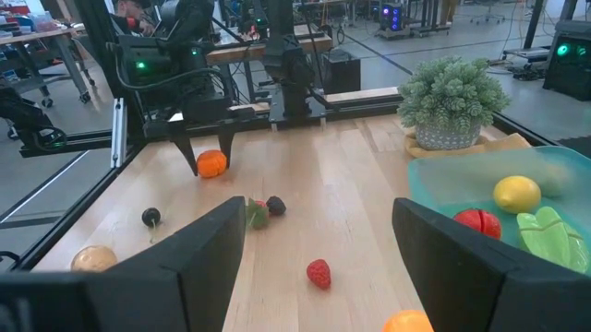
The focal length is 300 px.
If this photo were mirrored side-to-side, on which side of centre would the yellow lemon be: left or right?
left
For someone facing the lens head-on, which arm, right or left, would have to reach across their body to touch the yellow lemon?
right
